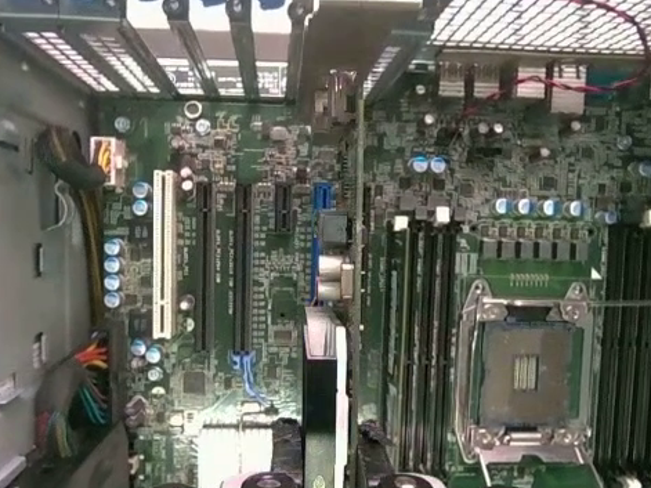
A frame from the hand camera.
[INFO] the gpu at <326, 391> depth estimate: 5.1 in.
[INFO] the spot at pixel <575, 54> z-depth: 10.4 in.
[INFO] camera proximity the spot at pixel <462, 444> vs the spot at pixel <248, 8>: The spot at pixel <248, 8>.
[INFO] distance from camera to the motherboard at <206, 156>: 11.3 in.
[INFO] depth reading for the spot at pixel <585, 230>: 12.0 in.
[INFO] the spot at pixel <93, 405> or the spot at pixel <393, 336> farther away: The spot at pixel <393, 336>.
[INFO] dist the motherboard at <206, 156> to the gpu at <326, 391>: 7.4 in.
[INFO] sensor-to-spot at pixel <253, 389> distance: 11.4 in.
